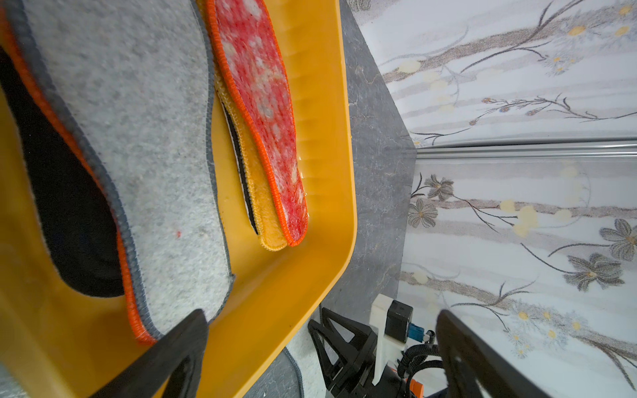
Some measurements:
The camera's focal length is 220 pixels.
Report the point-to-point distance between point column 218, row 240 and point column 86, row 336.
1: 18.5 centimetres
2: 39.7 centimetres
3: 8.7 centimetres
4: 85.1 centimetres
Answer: 3
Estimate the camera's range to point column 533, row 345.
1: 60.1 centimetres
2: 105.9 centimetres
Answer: 1
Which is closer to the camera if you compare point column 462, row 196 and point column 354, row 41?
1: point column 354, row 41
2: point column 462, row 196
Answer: 1
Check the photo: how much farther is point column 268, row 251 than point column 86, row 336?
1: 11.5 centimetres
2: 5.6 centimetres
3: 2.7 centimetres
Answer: 1
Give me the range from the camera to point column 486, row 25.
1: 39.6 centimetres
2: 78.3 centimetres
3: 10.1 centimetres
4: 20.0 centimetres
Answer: 1
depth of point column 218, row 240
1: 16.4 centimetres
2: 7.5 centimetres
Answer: 1
